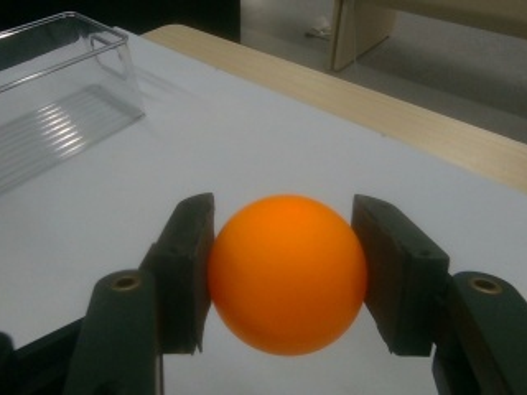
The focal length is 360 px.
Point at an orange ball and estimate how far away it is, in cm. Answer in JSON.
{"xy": [287, 262], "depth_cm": 7.3}
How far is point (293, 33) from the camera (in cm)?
207.6
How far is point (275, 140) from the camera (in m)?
0.31
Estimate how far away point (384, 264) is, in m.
0.08
